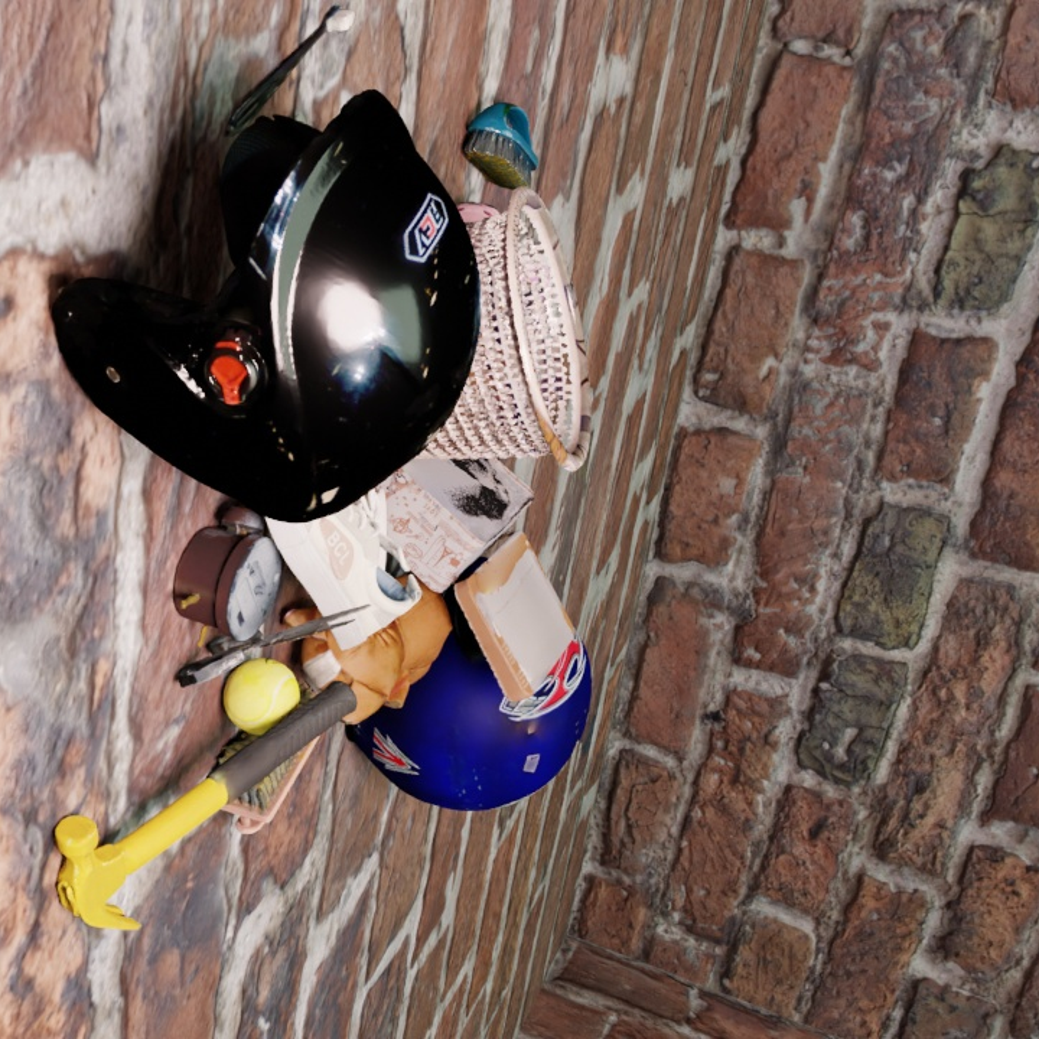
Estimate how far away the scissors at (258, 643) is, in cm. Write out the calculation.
Edges: (178, 684), (369, 605)
True span across the view ~ 15.9 cm
Apparent span = sqrt((369 - 178)**2 + (684 - 605)**2) = 207 px
Focal length ~ 1320 px
Distance = focal length * true span / apparent span = 1320 * 15.9 / 207 = 101.4 cm
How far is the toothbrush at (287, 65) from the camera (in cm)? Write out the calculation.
Edges: (224, 133), (349, 9)
True span across the view ~ 12.6 cm
Apparent span = sqrt((349 - 224)**2 + (133 - 9)**2) = 176 px
Distance = focal length * true span / apparent span = 1320 * 12.6 / 176 = 94.5 cm
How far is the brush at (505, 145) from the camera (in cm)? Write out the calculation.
Edges: (501, 102), (501, 187)
True span across the view ~ 8.8 cm
Apparent span = 187 - 102 = 85 px
Distance = focal length * true span / apparent span = 1320 * 8.8 / 85 = 136.7 cm
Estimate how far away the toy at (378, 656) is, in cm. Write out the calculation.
Edges: (303, 674), (451, 620)
True span across the view ~ 15.1 cm
Apparent span = sqrt((451 - 303)**2 + (674 - 620)**2) = 158 px
Distance = focal length * true span / apparent span = 1320 * 15.1 / 158 = 126.2 cm
